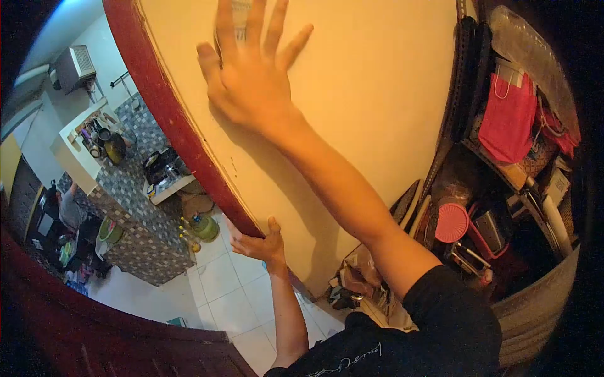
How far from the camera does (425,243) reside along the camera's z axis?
62.0 cm

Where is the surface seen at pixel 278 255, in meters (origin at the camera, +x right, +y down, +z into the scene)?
(-0.029, 0.146, 0.421)

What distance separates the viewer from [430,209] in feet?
2.31

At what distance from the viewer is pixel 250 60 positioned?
0.17 metres

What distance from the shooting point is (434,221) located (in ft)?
2.14

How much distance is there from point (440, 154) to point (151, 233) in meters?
2.09

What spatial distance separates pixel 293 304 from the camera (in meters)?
0.40

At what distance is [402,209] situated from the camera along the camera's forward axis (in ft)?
2.27

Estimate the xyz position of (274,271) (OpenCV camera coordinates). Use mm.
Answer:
(-38, 190, 425)

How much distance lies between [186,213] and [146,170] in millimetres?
642

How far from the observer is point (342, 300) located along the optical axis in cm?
109.3

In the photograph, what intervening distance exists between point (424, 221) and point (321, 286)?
0.85 metres

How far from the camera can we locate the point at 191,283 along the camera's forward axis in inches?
63.49

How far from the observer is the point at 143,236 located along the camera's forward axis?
4.060 feet

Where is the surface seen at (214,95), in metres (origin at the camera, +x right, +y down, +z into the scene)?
(-0.082, -0.102, 0.176)

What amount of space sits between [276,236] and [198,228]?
1.74m
